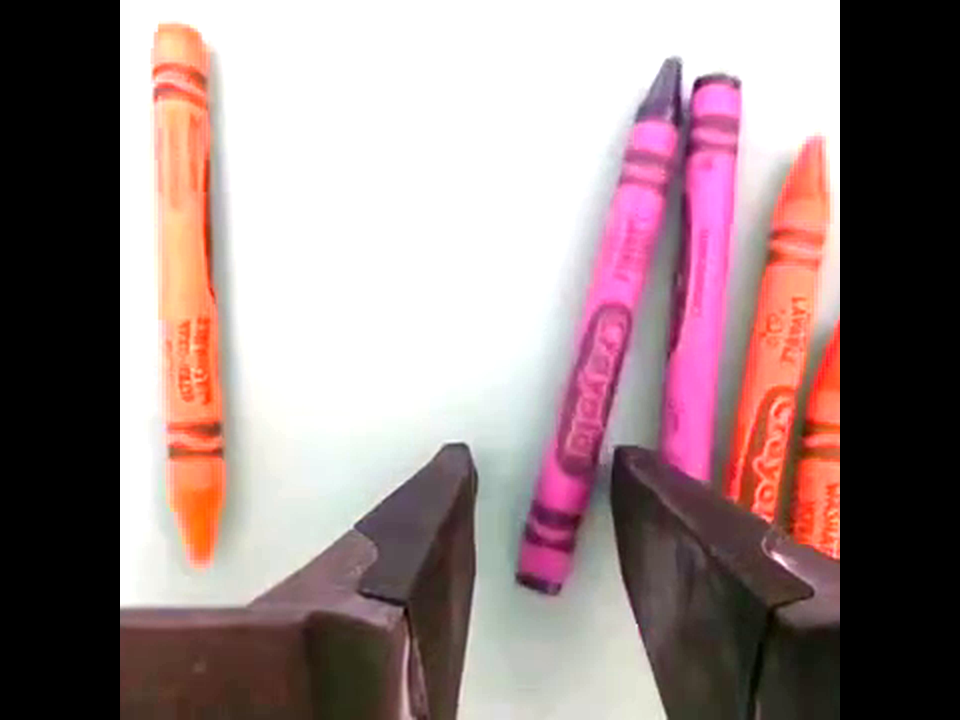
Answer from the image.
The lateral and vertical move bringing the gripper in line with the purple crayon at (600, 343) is 10 mm to the right and 21 mm up.
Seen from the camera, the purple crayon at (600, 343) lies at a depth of 110 mm.
